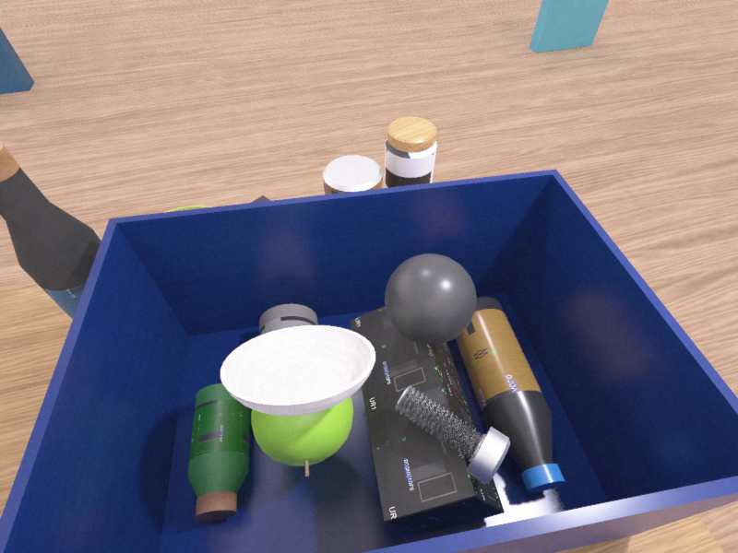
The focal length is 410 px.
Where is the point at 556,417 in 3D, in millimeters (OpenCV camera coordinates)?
(179, 135, 388)

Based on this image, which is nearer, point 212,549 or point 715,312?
point 212,549

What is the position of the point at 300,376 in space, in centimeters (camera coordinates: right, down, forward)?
(-4.8, 6.9, 28.3)

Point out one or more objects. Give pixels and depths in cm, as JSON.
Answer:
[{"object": "box", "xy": [409, 452], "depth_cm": 27.4}, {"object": "bottle", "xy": [509, 394], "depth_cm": 34.7}, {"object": "ball", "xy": [430, 299], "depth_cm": 26.8}]

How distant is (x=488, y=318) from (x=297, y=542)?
253 mm

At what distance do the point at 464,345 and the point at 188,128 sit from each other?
213.6cm

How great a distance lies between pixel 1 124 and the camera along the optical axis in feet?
6.951

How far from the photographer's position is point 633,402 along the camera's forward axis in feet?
0.976

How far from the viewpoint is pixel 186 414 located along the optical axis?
392 mm

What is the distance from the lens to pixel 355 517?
1.099 feet

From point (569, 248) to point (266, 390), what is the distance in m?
0.272

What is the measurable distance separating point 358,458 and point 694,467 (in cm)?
24.3

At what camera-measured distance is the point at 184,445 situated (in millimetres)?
373

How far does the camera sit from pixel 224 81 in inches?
95.64

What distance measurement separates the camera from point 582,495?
345mm

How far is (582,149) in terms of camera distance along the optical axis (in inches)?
76.42

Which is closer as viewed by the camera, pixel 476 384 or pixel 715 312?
pixel 476 384

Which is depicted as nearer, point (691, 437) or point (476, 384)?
point (691, 437)
